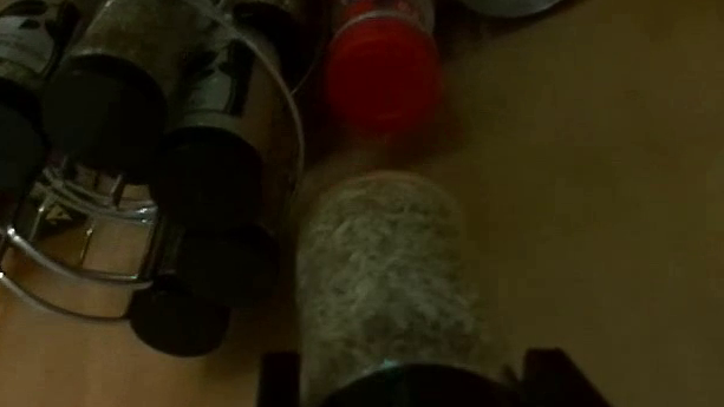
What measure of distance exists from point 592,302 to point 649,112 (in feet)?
0.34

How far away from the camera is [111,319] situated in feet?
1.49

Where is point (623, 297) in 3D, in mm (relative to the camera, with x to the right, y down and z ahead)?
(101, 38, 353)

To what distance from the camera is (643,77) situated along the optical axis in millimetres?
431

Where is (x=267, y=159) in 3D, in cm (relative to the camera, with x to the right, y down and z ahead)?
(-3.7, -1.7, 34.0)

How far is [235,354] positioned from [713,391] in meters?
0.21

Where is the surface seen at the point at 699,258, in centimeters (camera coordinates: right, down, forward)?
(12.9, 2.2, 35.1)

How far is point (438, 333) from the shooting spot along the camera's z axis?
0.16 m

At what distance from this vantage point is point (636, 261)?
0.36 meters

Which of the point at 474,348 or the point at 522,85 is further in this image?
the point at 522,85

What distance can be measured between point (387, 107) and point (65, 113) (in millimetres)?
176

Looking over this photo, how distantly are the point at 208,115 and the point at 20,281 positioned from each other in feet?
0.93

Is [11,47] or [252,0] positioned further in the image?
[252,0]

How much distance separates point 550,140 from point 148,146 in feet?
0.65

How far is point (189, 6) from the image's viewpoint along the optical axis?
0.35 m

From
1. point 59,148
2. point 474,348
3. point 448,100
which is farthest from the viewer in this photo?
point 448,100

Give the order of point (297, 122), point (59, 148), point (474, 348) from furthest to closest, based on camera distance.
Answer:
point (297, 122), point (59, 148), point (474, 348)

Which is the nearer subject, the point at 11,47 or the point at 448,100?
the point at 11,47

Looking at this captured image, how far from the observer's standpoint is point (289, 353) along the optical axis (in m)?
0.16

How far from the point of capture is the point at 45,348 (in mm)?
491

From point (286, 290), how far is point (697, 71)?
0.21 metres

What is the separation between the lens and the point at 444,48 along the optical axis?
511 millimetres

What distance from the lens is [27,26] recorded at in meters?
0.34
